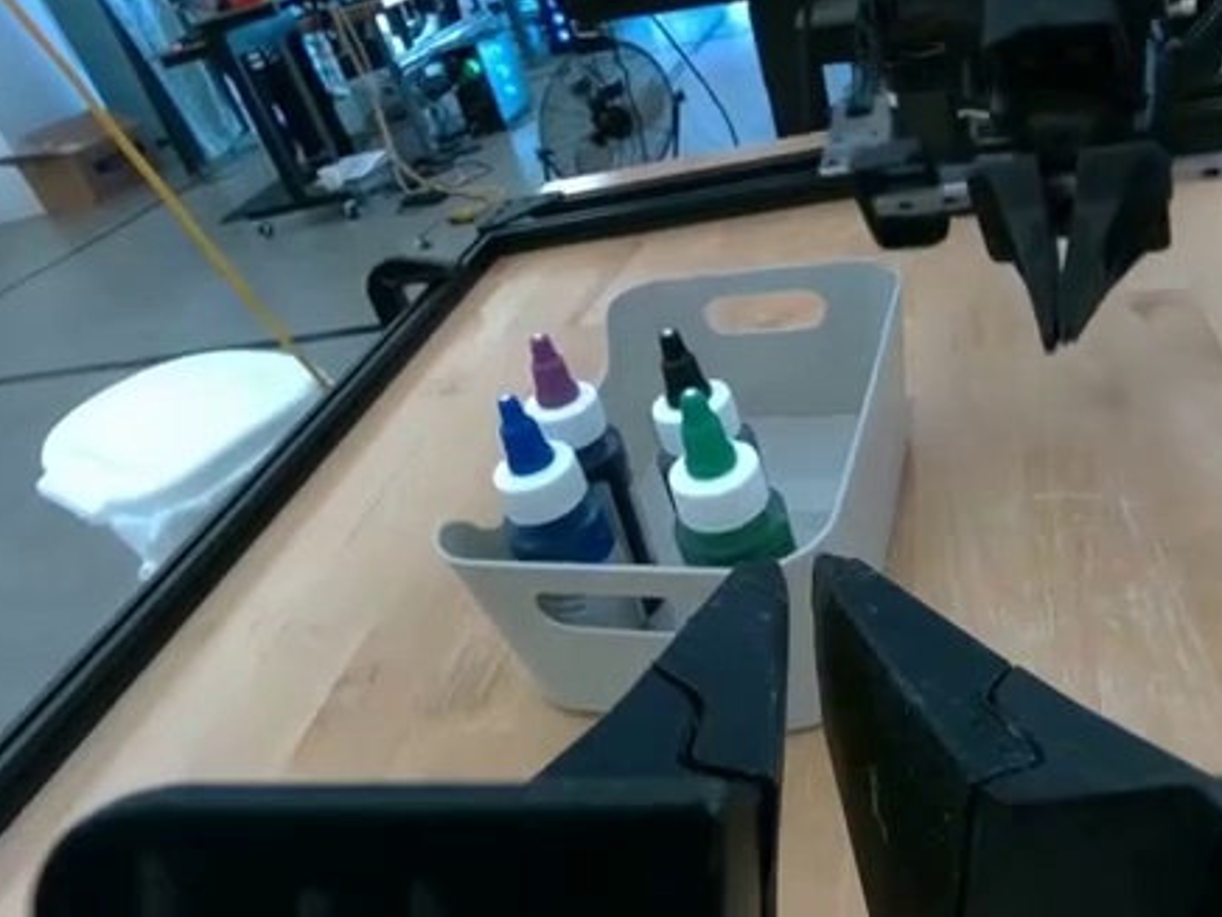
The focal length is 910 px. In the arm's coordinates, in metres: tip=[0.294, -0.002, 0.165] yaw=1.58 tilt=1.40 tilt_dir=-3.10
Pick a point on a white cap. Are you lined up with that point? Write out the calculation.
White cap: at (718, 500)
Spot straight below the gripper: below the image
Offset right in the image ≈ -0.023 m
Offset up in the image ≈ 0.130 m
Image right, in the arm's axes = (cos(yaw), sin(yaw)) = (cos(1.58), sin(1.58)) = (-0.009, 1.000)
Image up, in the arm's axes = (-sin(yaw), cos(yaw)) = (-1.000, -0.009)
Move = offset right × image right + offset up × image up = -0.023 × (-0.009, 1.000) + 0.130 × (-1.000, -0.009) = (-0.130, -0.024) m
Target = tip + move = (0.294, -0.002) + (-0.130, -0.024) = (0.164, -0.026) m
Distance to move = √((-0.130)² + (-0.024)²) = 0.132 m
Lined up (within 0.02 m)? 0.132 ≥ 0.02, so no
